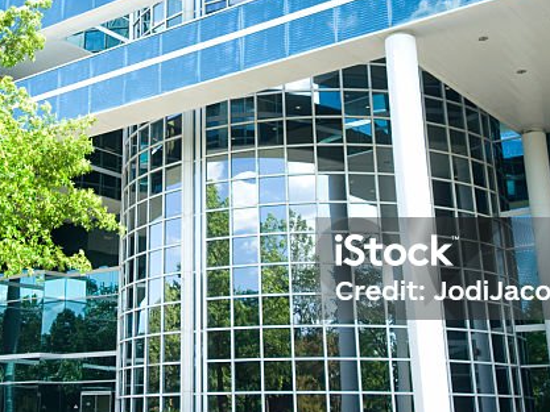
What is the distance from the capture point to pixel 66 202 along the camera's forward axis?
47.3 ft

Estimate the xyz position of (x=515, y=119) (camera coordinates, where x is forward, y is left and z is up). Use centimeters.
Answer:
(2723, -779, 292)

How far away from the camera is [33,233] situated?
538 inches

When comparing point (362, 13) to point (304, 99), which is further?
point (304, 99)

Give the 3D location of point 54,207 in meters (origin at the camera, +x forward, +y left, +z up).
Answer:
(14.03, 3.92, -0.03)

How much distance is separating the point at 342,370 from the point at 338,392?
0.60 meters

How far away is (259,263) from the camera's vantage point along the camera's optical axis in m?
24.2

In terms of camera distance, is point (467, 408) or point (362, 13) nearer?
point (362, 13)

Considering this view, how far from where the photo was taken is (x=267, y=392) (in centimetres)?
2337

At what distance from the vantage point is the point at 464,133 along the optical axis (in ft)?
88.1

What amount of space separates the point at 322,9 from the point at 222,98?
4256mm

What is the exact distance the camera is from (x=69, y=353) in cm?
3376

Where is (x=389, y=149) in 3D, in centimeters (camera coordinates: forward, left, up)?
(2490, -343, 177)

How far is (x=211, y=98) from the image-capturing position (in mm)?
23481

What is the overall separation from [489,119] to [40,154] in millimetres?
18218

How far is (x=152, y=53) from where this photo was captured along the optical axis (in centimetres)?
2368

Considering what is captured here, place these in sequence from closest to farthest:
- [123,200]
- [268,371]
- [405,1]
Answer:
[405,1]
[268,371]
[123,200]

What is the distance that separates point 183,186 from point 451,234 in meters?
8.42

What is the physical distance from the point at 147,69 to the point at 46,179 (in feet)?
29.8

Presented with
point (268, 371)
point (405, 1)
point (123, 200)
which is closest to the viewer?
point (405, 1)

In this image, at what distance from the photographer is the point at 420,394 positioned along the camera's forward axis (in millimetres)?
18426

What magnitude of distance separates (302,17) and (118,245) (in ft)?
58.0

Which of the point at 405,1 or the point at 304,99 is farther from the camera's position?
the point at 304,99
